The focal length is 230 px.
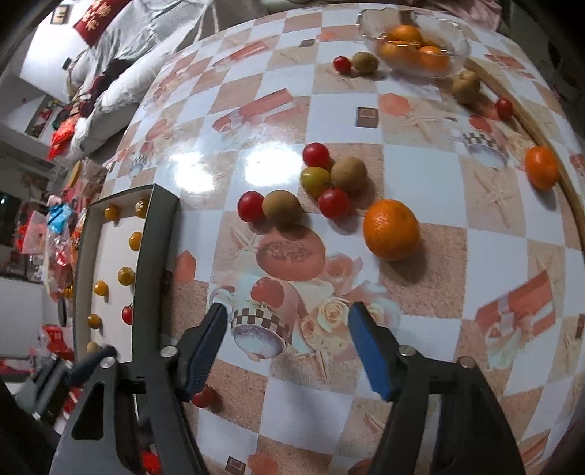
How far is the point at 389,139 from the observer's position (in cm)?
15.4

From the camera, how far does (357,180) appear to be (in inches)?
5.55

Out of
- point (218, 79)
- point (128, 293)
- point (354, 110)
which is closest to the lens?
point (354, 110)

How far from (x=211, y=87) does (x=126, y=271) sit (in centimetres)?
27.1

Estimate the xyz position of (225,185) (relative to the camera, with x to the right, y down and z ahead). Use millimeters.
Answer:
(-58, -60, 198)

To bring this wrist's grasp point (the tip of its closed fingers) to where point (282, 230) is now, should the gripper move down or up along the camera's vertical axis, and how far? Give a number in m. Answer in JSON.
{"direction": "up", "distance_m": 0.051}

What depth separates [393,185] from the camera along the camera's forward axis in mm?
148

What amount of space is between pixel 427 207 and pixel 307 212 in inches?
3.55

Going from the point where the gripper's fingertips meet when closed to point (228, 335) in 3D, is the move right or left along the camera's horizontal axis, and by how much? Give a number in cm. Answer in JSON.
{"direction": "left", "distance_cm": 4.9}

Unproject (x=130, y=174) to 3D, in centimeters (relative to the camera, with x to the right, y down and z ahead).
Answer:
(-24.4, -11.8, 27.4)

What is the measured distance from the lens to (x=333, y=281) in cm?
15.1

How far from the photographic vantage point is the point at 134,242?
202mm

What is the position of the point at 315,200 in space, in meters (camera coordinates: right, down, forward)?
(0.022, -0.037, 0.166)

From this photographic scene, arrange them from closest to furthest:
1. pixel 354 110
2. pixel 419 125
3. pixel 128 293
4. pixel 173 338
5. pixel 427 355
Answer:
pixel 427 355 → pixel 419 125 → pixel 354 110 → pixel 173 338 → pixel 128 293

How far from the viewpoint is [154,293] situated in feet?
0.627

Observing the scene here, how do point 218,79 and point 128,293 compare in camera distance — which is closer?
point 128,293

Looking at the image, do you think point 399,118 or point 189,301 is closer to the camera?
point 399,118

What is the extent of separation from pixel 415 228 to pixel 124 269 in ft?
0.889

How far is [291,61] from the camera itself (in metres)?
0.209

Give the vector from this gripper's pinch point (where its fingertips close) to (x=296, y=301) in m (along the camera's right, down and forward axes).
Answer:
(0.006, 0.001, 0.028)

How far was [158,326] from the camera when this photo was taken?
19.4cm

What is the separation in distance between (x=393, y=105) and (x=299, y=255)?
0.162 m

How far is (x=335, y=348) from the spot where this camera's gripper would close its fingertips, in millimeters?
47

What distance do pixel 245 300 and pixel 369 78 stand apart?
24.4 centimetres

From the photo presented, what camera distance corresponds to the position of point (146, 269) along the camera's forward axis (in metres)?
0.181

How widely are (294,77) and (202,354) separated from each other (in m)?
0.270

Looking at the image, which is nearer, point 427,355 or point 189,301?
point 427,355
